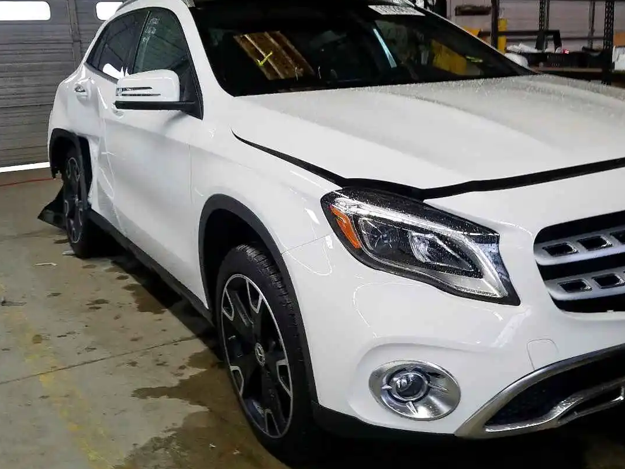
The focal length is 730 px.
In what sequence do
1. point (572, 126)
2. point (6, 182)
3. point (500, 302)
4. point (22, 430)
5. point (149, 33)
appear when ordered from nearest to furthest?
point (500, 302), point (572, 126), point (22, 430), point (149, 33), point (6, 182)

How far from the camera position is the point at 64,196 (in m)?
4.74

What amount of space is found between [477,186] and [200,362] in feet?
5.80

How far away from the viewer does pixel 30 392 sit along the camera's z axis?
2.93m

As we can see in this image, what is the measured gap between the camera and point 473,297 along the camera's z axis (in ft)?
5.31

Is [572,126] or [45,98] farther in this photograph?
[45,98]

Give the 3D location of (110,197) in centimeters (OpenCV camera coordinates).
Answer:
(-98, -18, 365)

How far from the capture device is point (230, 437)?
249 cm

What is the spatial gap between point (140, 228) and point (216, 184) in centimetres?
103

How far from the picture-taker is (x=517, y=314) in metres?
1.60

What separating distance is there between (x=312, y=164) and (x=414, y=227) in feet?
1.20

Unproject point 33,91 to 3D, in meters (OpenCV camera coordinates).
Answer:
(-3.26, -1.67, 8.84)

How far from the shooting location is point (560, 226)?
66.0 inches

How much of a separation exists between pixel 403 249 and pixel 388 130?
1.36 feet

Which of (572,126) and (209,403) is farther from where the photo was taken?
(209,403)

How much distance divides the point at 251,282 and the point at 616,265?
101 centimetres

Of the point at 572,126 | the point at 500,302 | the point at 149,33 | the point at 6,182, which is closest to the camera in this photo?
the point at 500,302

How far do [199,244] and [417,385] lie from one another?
42.5 inches

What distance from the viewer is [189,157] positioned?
2538 millimetres

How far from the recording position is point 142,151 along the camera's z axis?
304cm

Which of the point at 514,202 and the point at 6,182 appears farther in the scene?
the point at 6,182

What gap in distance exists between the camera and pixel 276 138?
210 cm

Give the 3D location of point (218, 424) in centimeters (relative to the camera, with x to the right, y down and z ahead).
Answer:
(-33, 67, 258)
